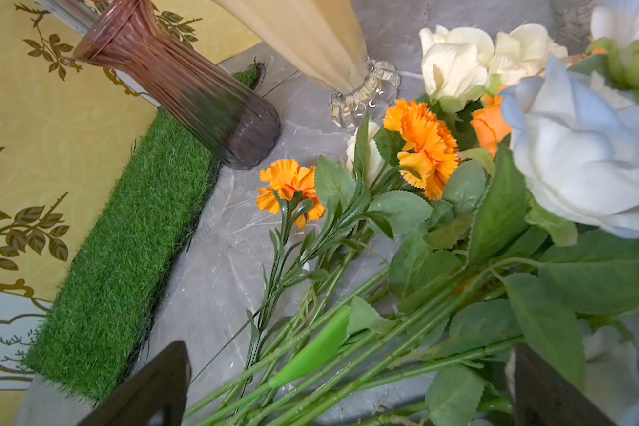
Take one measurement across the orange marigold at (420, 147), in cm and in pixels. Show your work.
Real span ≈ 4.2 cm
Edge pixels: (398, 156), (453, 136)
Span in pixels = sqrt((453 - 398)^2 + (156 - 136)^2) = 59 px
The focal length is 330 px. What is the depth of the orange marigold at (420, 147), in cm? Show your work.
Distance = focal length * real span / span in pixels = 330 * 4.2 / 59 = 23.5 cm
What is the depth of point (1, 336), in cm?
52.6
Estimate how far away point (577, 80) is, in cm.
13.1
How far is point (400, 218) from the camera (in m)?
0.256
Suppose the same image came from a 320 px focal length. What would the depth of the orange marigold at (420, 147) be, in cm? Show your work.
Distance = focal length * real span / span in pixels = 320 * 4.2 / 59 = 22.8 cm
